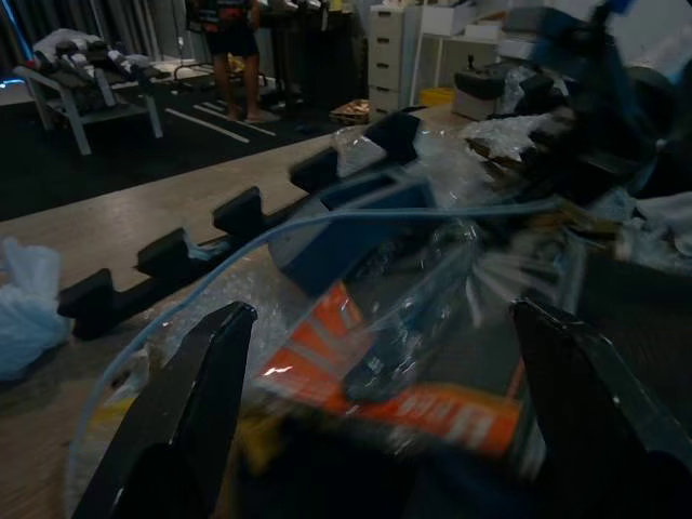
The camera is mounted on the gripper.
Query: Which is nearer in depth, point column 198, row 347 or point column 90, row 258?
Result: point column 198, row 347
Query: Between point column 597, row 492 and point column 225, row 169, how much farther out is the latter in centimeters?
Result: 50.0
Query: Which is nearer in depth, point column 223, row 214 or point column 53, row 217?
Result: point column 223, row 214
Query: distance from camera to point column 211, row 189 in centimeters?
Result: 51.5
